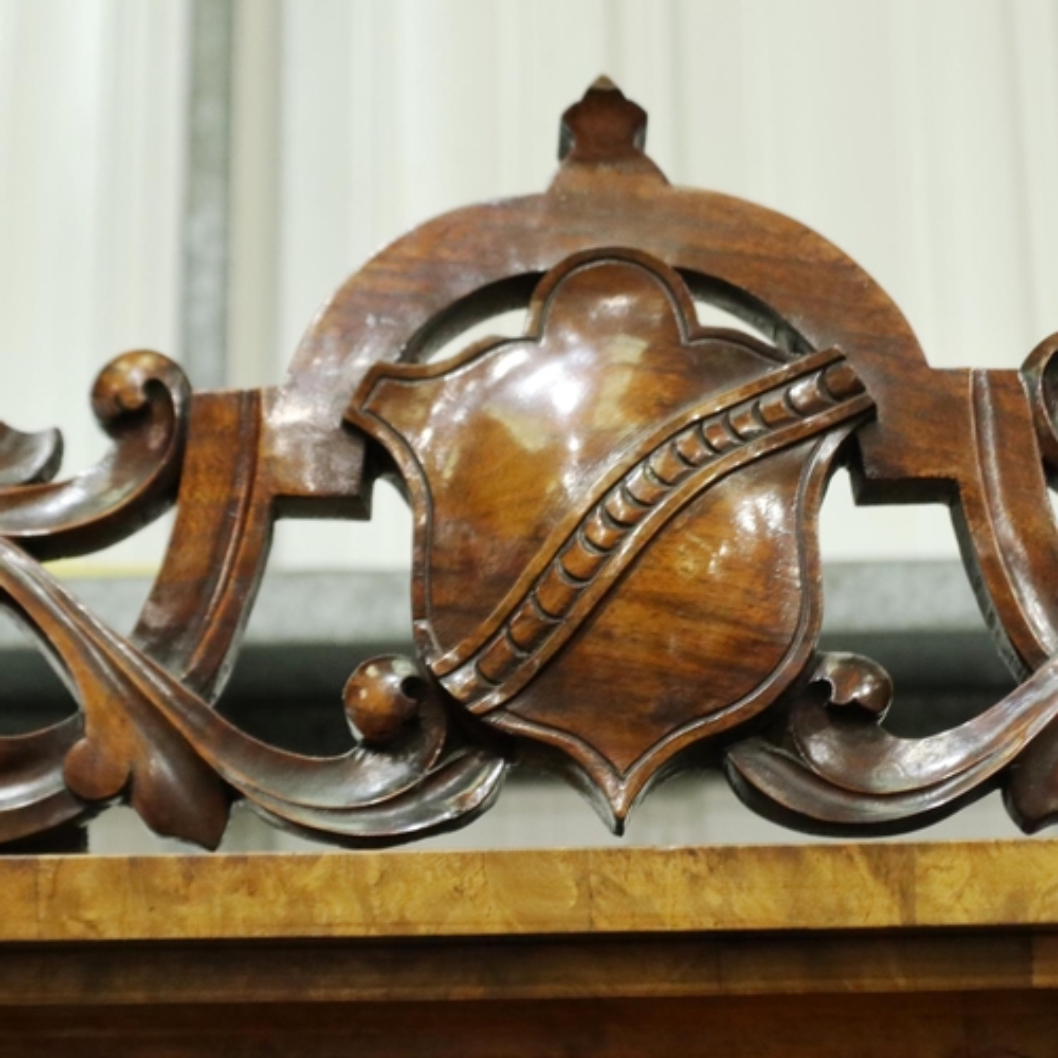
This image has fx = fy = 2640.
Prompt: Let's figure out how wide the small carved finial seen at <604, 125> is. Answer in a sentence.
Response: I'd say 1.2 inches.

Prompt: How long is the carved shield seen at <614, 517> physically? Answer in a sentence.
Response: My estimate is 7.1 inches.

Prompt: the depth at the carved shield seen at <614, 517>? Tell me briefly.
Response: 32.5 inches.

